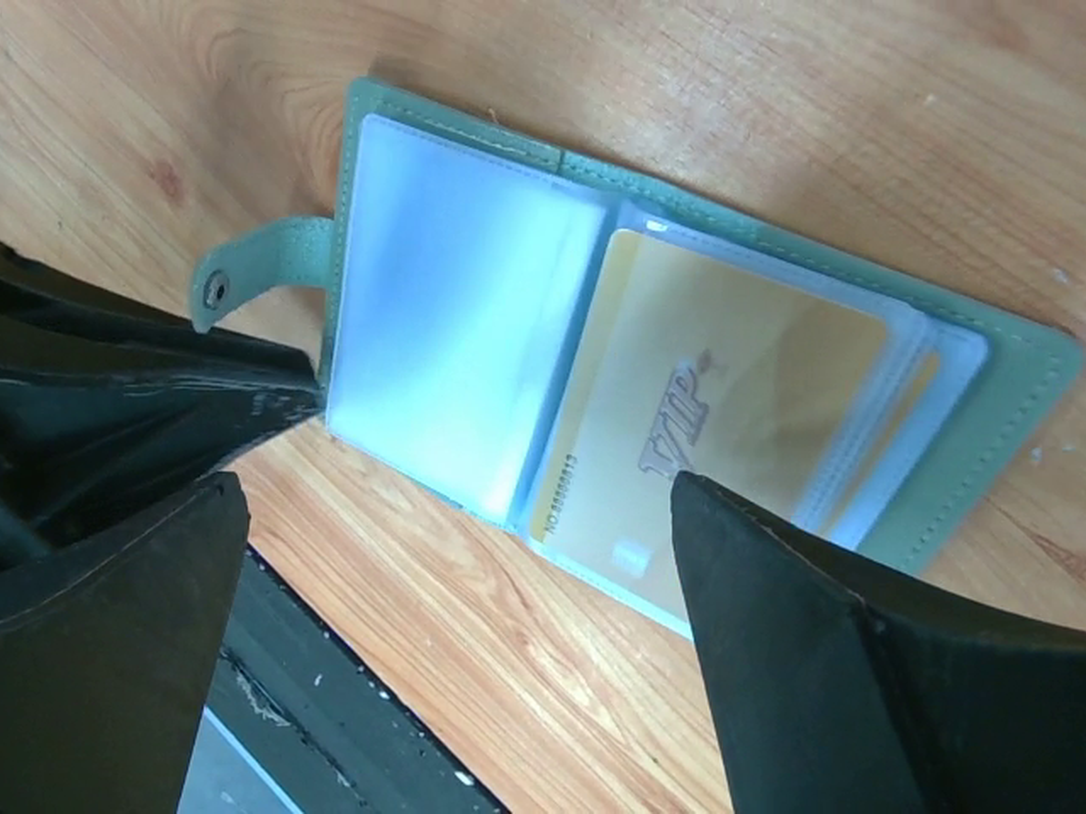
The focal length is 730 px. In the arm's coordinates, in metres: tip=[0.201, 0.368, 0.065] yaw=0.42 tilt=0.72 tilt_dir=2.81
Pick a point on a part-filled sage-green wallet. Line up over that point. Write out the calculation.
Part-filled sage-green wallet: at (598, 338)
Going straight down, the gripper lands at: (525, 419)
Gap right in the picture: about 0.018 m
Gap up in the picture: about 0.025 m
Picture right, in the arm's axes = (cos(yaw), sin(yaw)) = (cos(0.42), sin(0.42)) = (0.913, 0.408)
Picture up, in the arm's axes = (-sin(yaw), cos(yaw)) = (-0.408, 0.913)
Move = gap right * picture right + gap up * picture up = 0.018 * (0.913, 0.408) + 0.025 * (-0.408, 0.913) = (0.006, 0.030) m
Target = tip + move = (0.201, 0.368) + (0.006, 0.030) = (0.207, 0.398) m
Distance to move = sqrt(0.006^2 + 0.030^2) = 0.031 m
Lined up already (within 0.02 m)? 0.031 >= 0.02, so no
